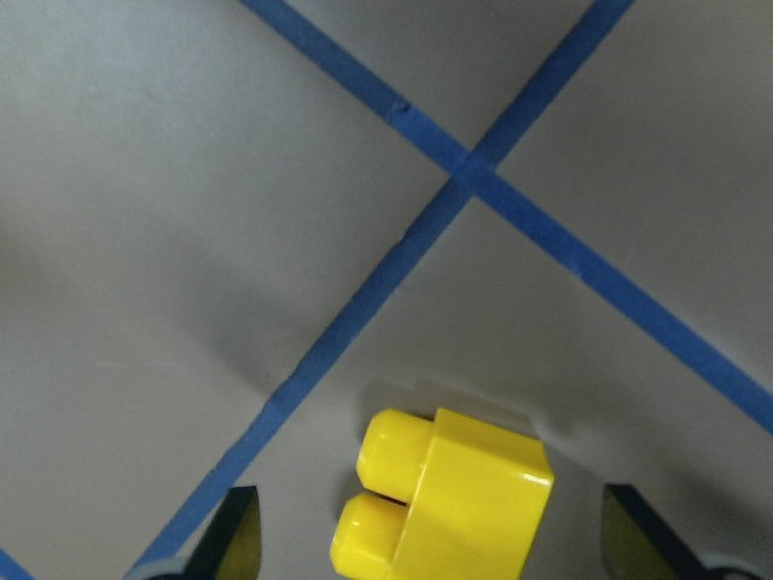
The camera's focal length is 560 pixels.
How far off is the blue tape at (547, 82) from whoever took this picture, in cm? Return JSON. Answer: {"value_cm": 17.9}
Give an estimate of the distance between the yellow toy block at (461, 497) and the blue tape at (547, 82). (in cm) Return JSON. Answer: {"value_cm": 13.1}
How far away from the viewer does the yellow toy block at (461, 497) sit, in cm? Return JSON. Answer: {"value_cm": 16.2}
